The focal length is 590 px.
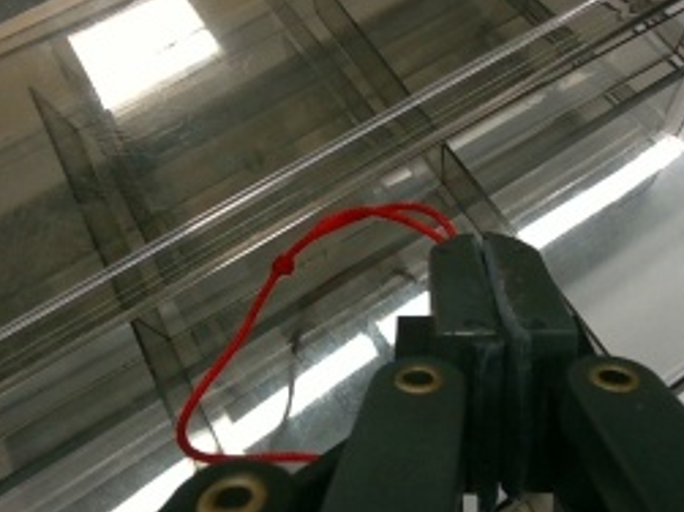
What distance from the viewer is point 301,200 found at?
108 mm

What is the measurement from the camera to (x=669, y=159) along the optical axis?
212 mm

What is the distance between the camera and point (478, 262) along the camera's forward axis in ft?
0.329

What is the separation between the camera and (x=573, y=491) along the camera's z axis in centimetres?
7.1

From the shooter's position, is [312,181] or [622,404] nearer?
[622,404]

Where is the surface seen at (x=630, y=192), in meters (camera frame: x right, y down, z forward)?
(0.109, -0.024, 0.209)

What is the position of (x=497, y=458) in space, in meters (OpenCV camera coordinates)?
(0.022, 0.029, 0.083)

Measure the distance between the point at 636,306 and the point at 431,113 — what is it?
0.125 m

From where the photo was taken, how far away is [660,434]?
0.057 meters

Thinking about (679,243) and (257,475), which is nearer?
(257,475)

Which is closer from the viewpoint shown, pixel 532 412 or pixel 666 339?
pixel 532 412

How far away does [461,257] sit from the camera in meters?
0.104

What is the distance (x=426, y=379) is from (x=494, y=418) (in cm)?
1.4

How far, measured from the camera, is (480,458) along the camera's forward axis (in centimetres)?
8.2

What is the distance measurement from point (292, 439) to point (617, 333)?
4.40 inches

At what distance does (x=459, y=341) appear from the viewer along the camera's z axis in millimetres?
79

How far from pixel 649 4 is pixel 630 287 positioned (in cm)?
11.0

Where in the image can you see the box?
(192, 172)
